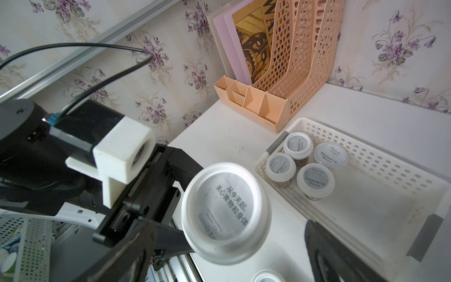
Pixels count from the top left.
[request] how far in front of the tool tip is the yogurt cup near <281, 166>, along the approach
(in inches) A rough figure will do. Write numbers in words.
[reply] ten inches
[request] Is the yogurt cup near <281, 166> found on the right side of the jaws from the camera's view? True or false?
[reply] true
